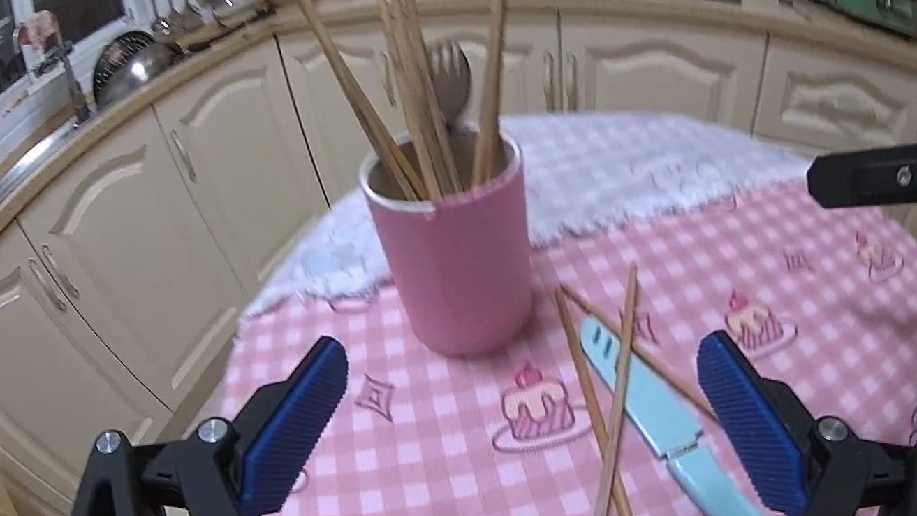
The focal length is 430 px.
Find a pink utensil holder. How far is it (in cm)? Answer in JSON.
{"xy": [460, 255], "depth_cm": 19.5}
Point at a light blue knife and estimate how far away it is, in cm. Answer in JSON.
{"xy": [658, 413], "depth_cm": 19.9}
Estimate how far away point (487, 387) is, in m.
0.227
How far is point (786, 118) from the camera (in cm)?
73.6
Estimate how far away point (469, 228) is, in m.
0.189
